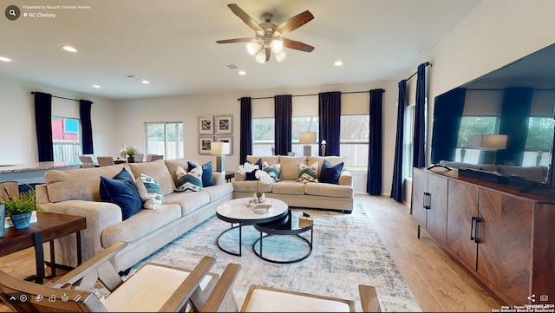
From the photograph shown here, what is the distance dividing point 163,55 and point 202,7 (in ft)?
5.31

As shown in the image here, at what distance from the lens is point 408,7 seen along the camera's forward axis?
2301 millimetres

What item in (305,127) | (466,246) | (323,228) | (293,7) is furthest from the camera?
(305,127)

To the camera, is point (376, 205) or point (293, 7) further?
point (376, 205)

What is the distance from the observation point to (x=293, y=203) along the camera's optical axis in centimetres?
400

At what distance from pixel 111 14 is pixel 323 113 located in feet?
13.6

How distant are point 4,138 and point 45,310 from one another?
6.20 metres

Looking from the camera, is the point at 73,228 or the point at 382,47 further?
the point at 382,47

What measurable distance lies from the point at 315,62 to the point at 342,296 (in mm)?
3506

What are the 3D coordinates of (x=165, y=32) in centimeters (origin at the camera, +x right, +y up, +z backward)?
(-143, 158, -283)

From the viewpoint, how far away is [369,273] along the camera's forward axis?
77.1 inches

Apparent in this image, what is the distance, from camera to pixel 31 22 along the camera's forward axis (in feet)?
8.33

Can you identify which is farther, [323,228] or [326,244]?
[323,228]

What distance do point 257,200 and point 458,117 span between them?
228 cm

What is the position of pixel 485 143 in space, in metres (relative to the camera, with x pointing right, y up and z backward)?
(1.69, 0.11, -1.80)

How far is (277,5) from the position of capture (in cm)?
229

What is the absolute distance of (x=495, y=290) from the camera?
4.75 ft

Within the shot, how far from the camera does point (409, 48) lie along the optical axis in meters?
3.32

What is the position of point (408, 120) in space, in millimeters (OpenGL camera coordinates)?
(2584, 721, -4391)

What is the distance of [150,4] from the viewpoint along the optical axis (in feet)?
7.40

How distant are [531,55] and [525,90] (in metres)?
0.22

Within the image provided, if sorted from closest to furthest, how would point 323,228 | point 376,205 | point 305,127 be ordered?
point 323,228, point 376,205, point 305,127

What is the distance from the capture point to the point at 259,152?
19.7ft
